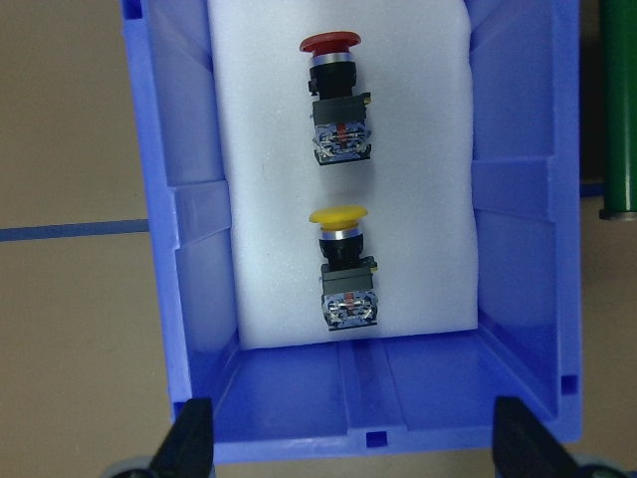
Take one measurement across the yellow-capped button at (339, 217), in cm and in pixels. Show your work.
True size ≈ 3.5 cm
Edge pixels: (312, 222), (366, 213)
Size in pixels = √((366 − 312)² + (222 − 213)²) = 55 px
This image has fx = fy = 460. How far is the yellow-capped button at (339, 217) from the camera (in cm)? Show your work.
Depth = focal length × true size / size in pixels = 460 × 3.5 / 55 = 29.3 cm
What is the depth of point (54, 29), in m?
0.336
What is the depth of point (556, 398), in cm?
22.8
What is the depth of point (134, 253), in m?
0.360
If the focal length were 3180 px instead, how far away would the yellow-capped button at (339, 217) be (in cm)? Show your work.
Depth = focal length × true size / size in pixels = 3180 × 3.5 / 55 = 202.4 cm
